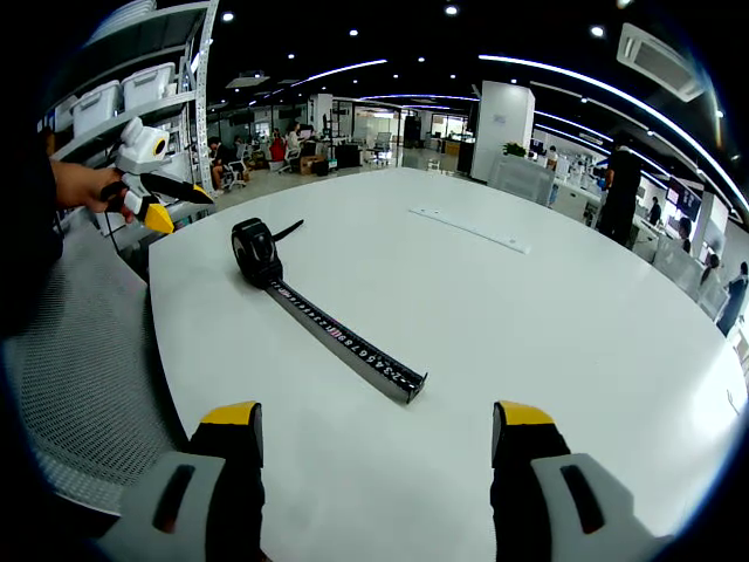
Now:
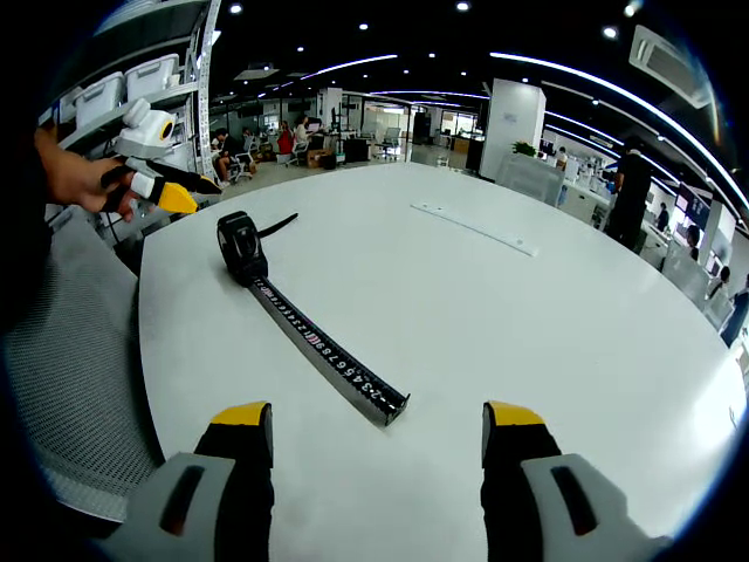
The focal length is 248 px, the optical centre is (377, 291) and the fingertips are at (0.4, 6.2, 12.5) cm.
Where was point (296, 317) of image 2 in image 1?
[316, 314]
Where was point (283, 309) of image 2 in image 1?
[303, 308]
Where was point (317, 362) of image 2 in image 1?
[341, 354]
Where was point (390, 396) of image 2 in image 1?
[409, 378]
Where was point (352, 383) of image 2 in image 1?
[375, 368]
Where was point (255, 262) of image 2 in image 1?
[271, 266]
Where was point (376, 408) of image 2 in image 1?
[399, 388]
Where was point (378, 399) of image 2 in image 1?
[399, 381]
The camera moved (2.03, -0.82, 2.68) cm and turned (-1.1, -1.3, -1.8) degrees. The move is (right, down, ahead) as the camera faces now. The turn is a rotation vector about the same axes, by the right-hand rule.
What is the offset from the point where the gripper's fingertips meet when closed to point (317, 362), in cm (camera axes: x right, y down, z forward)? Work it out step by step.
Match in image 1: (341, 354)
Lens distortion: small
With the camera's turn undone = (341, 354) rotated by (1.1, 1.3, 1.8) degrees = (345, 348)
Parallax in x = 345 − 317 = 28 px
Pixels from centre = 345 − 377 = -32 px
Depth = (focal length × move right − pixels from centre × move ahead) ÷ parallax = (248 × 2.03 − (-32) × 2.68) ÷ 28 = (503.44 − (-85.76)) ÷ 28 = 589.2 ÷ 28 = 21.0 cm
Right of the camera ≈ -5.3 cm
Down from the camera ≈ 6.3 cm
Offset = (right, down, depth) − fingertips = (-5.3, 6.3, 21.0) − (0.4, 6.2, 12.5) = (-5.7, 0.1, 8.5) cm
Would closing now pinch that exact spot? no
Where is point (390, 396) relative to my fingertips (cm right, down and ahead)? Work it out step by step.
Match in image 1: (409, 378)
Lens distortion: small
With the camera's turn undone = (409, 378) rotated by (1.1, 1.3, 1.8) degrees = (412, 374)
Parallax in x = 412 − 390 = 22 px
Pixels from centre = 412 − 377 = 35 px
Depth = (focal length × move right − pixels from centre × move ahead) ÷ parallax = (248 × 2.03 − 35 × 2.68) ÷ 22 = (503.44 − 93.8) ÷ 22 = 409.64 ÷ 22 = 18.6 cm
Right of the camera ≈ 1.0 cm
Down from the camera ≈ 8.4 cm
Offset = (right, down, depth) − fingertips = (1.0, 8.4, 18.6) − (0.4, 6.2, 12.5) = (0.6, 2.2, 6.1) cm
Would closing now pinch that exact spot? no
